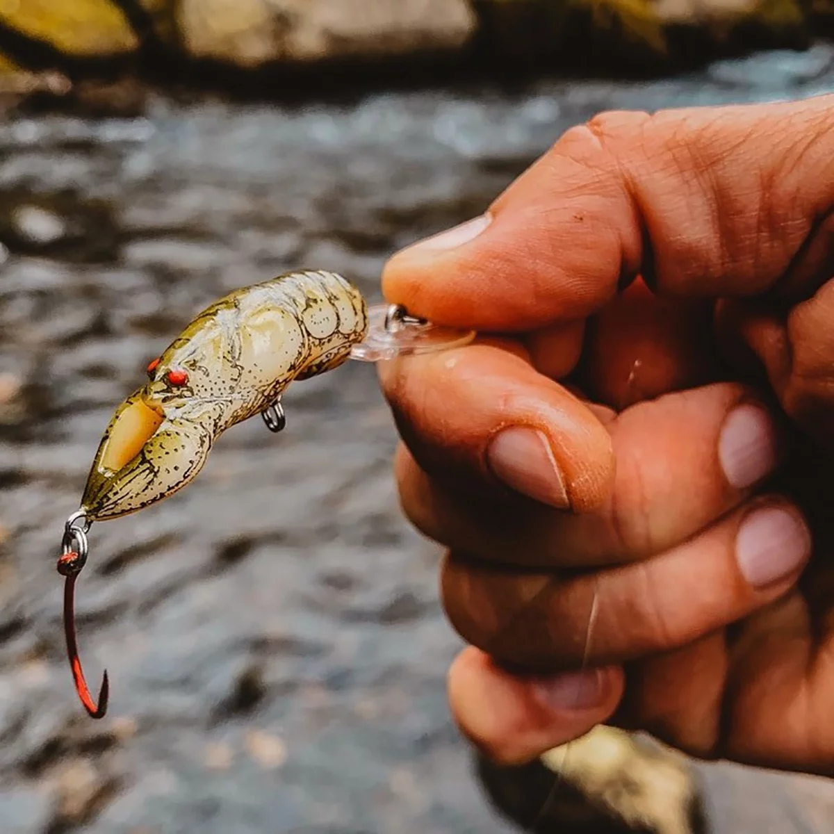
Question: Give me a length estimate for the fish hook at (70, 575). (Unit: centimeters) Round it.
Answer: 3

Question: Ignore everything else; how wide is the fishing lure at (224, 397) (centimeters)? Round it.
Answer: 2

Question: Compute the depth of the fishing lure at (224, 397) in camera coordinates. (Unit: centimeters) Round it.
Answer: 21

